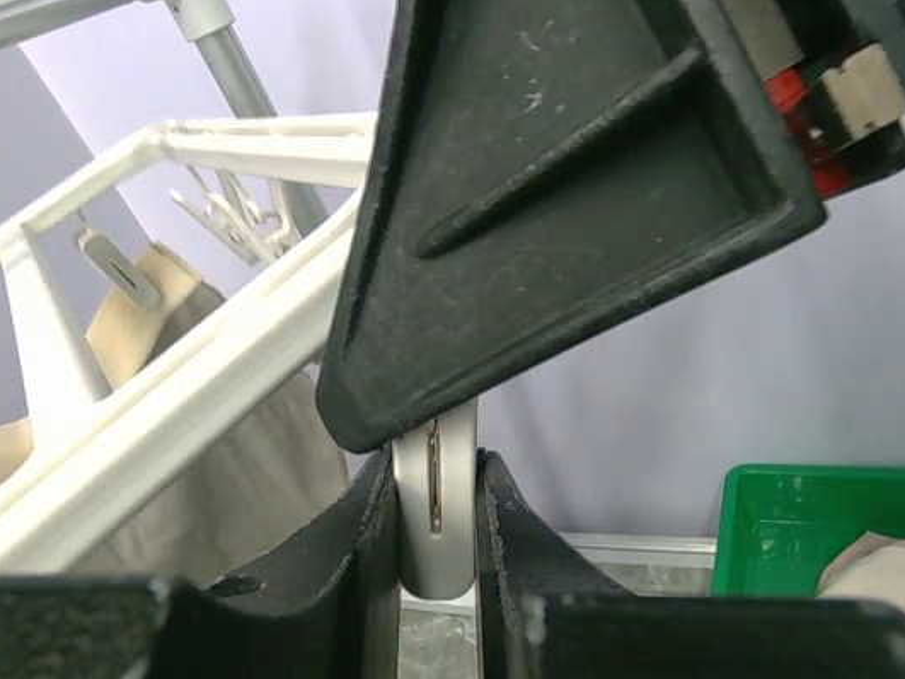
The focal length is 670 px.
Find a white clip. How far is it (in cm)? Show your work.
Position in the image: (437, 451)
Endpoints: (399, 499), (472, 499)
Apparent size = 472 - 399 = 73 px
Physical size: about 1.3 cm
Distance = focal length * physical size / apparent size = 670 * 1.3 / 73 = 11.9 cm
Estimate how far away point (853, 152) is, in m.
0.094
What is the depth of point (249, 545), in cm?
46.3
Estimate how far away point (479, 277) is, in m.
0.098
